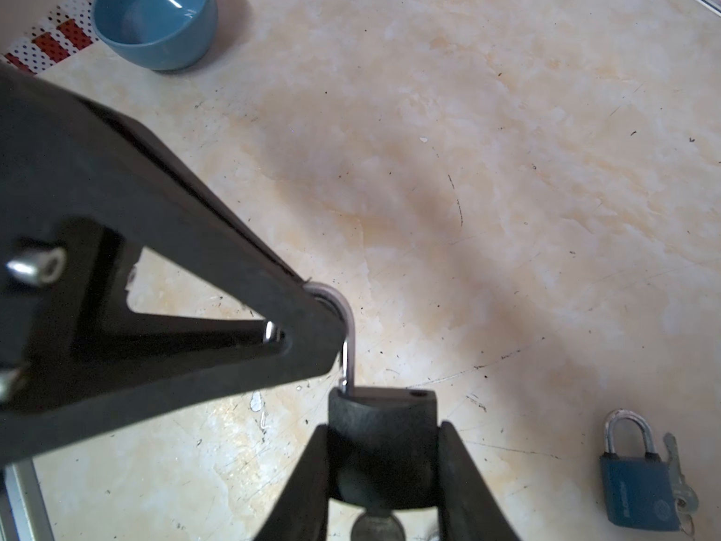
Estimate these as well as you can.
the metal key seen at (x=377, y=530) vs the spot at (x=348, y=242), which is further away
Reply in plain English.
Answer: The spot at (x=348, y=242) is farther.
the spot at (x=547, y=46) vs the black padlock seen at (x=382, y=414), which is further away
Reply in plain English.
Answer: The spot at (x=547, y=46) is farther.
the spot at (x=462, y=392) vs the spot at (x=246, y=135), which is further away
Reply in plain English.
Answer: The spot at (x=246, y=135) is farther.
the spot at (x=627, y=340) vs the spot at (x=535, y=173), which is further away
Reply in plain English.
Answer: The spot at (x=535, y=173) is farther.
